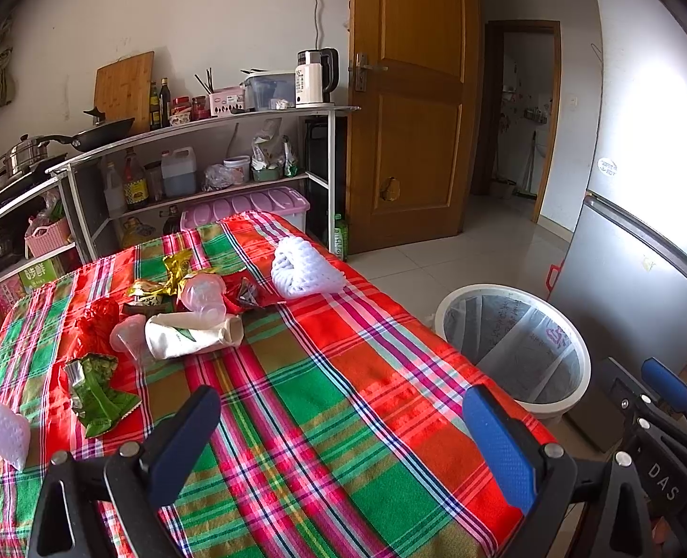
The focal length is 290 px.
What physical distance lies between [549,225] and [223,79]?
2.580 metres

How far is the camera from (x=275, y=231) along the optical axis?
46.4 cm

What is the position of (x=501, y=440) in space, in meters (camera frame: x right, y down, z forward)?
(0.050, 0.049, 0.072)

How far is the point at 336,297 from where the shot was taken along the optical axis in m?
0.315

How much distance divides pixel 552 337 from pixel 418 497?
1.212 feet

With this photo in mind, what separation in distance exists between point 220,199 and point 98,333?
3.818 ft

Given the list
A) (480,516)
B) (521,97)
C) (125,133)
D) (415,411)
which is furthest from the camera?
(521,97)

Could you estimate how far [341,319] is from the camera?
288 millimetres

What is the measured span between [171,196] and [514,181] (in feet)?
11.023

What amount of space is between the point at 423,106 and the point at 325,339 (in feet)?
4.410

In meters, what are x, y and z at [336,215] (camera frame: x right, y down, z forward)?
(-0.029, -0.281, 1.274)

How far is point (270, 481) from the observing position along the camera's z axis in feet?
0.489

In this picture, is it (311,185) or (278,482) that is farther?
(311,185)

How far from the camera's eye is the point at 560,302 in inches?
26.12

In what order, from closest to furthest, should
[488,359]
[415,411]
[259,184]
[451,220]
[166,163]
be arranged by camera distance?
[415,411]
[488,359]
[166,163]
[259,184]
[451,220]

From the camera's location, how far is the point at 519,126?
264.4cm

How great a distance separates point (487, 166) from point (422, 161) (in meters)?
1.743

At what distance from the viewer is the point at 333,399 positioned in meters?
0.206

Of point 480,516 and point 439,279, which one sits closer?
point 480,516

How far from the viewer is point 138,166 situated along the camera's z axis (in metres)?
0.973

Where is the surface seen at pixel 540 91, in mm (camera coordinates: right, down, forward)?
(2391, -2366, 2406)

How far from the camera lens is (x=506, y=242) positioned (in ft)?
5.723

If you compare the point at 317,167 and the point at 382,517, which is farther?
the point at 317,167
